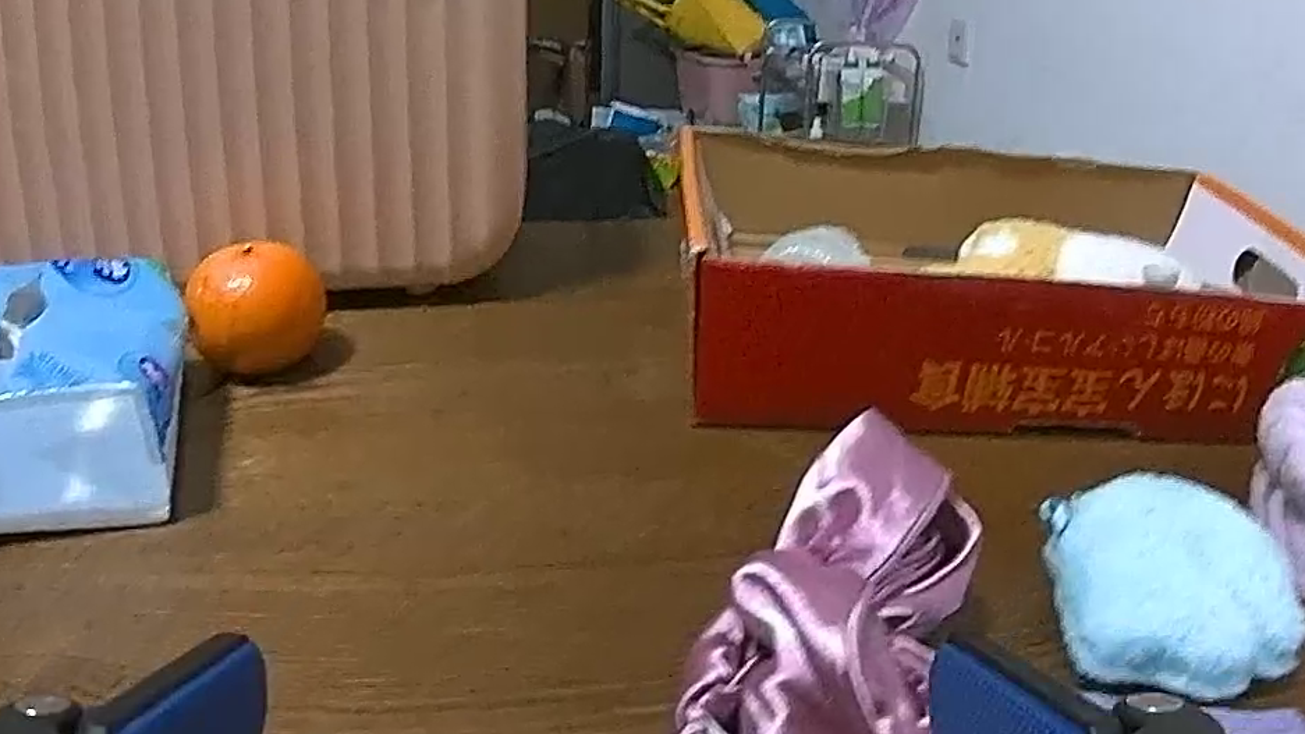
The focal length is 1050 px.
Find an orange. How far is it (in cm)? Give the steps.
Position in the image: (254, 295)
Edges: (254, 243), (254, 375)
Size in the image = 375 − 243 = 132 px
Real size ≈ 5.7 cm
Depth = focal length × real size ÷ size in the image = 1050 × 5.7 ÷ 132 = 45.3 cm
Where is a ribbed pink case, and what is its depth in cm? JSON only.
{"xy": [184, 45], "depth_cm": 43.1}
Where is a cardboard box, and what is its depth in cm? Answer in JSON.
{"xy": [787, 346], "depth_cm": 38.5}
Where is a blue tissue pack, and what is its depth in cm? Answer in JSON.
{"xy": [36, 415], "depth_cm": 30.6}
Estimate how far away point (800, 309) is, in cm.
37.8
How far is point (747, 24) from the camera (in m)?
2.531
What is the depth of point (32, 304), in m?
0.348
